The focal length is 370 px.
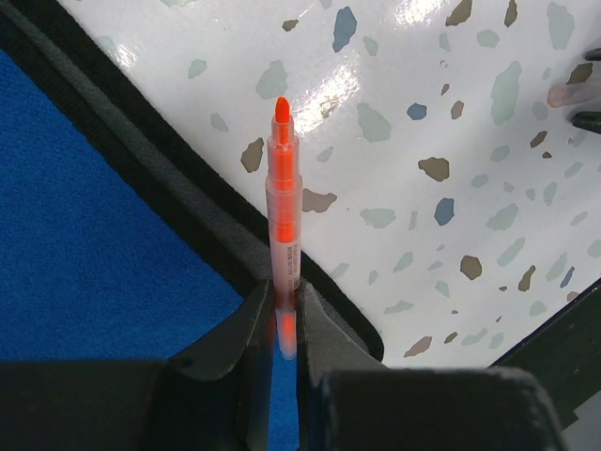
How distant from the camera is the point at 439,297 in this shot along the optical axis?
0.721 feet

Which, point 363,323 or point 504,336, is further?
point 504,336

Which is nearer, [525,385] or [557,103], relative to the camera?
[525,385]

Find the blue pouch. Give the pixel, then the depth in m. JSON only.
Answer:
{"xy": [84, 244], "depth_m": 0.146}

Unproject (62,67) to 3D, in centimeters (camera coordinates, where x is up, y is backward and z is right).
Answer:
(5.4, -12.2, -8.2)

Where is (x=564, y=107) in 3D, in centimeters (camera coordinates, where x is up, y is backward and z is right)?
(6.1, -18.4, 13.1)

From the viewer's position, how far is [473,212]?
198mm

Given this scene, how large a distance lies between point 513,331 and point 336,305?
0.140 metres

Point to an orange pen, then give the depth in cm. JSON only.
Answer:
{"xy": [283, 216], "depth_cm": 10.5}

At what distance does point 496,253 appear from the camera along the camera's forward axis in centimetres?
21.6

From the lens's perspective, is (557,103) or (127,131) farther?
(557,103)

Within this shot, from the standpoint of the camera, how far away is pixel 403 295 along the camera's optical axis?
0.212m

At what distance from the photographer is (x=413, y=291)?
0.698 feet

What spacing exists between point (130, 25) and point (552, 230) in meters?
0.241

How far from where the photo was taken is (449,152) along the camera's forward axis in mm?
179

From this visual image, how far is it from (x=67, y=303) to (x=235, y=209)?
8.2cm

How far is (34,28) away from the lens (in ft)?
0.382

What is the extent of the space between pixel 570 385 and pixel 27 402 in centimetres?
36.3

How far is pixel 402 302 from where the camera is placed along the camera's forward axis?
0.702 feet
